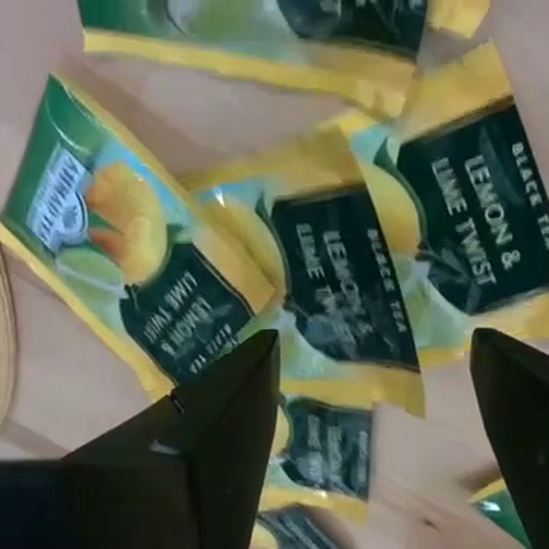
up-down alignment to the green-yellow sachets at 342,282, tool frame = up by 9 millimetres
left or right from the gripper to the green-yellow sachets at 342,282 = left
fingers to the green-yellow sachets at 342,282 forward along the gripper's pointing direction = 22 millimetres
